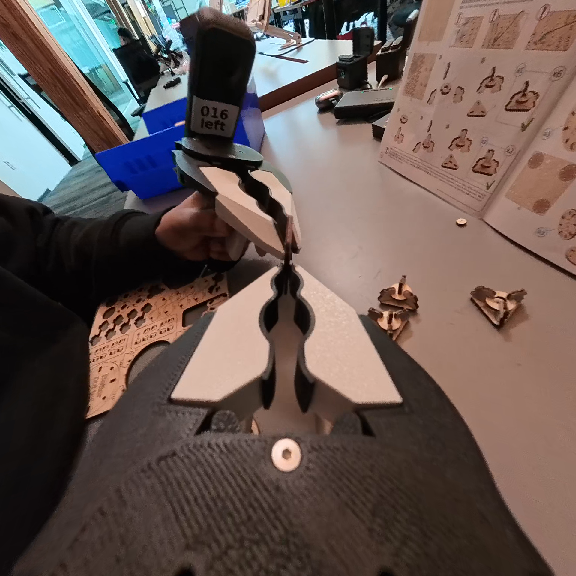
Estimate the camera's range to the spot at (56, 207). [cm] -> about 300.2 cm
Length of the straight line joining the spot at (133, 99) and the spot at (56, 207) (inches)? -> about 104.2 in
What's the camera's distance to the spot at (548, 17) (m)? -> about 0.167 m
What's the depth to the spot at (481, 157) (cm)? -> about 22.6 cm
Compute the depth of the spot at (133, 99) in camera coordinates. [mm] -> about 4260 mm
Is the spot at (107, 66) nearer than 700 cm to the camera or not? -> yes
